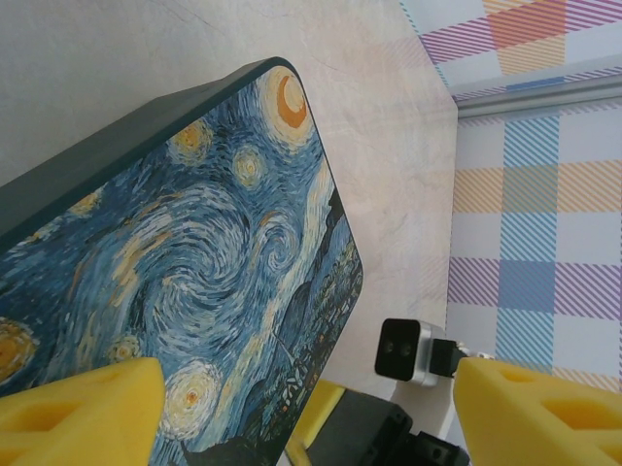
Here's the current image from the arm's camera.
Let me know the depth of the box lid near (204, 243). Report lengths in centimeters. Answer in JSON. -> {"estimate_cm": 11.5}
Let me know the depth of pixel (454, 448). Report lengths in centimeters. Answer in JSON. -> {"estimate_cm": 20.5}
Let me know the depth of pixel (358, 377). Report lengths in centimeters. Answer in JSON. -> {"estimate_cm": 38.4}
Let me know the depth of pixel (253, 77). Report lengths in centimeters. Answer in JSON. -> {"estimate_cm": 13.1}
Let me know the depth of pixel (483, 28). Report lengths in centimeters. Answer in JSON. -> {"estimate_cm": 52.8}
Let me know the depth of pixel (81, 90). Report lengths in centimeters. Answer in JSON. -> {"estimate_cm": 15.6}
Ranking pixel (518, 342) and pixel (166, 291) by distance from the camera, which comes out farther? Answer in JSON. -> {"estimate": "pixel (518, 342)"}
